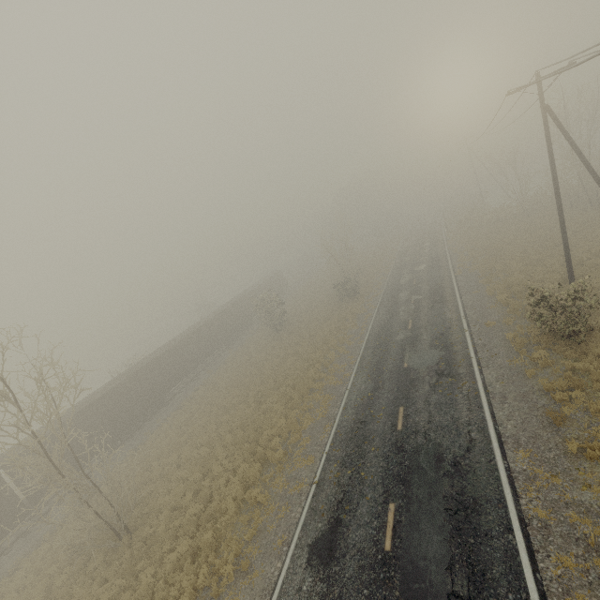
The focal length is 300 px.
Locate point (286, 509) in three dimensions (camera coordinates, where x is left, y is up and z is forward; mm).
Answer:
(580, -8932, 12789)

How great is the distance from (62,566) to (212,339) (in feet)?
76.7

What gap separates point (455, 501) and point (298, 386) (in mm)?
13239

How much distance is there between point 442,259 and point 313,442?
27603mm

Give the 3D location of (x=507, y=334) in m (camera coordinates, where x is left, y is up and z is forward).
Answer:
(-11.36, -1.87, 16.41)

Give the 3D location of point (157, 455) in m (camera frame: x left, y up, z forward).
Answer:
(10.69, -11.60, 22.44)

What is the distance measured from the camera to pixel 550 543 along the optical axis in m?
8.03

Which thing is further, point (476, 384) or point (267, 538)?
point (476, 384)

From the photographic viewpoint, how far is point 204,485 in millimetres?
16594

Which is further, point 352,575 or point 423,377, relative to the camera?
point 423,377

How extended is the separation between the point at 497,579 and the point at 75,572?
729 inches

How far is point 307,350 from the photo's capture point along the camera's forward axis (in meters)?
27.4

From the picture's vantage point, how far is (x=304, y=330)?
1313 inches

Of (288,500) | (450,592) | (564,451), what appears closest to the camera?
(450,592)

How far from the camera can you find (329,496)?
12203 millimetres

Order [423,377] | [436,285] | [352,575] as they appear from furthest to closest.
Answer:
[436,285] → [423,377] → [352,575]

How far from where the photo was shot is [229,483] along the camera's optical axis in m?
15.7

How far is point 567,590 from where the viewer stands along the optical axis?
7129 millimetres

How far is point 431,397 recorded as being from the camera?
14758mm

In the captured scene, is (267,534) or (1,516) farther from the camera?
(1,516)
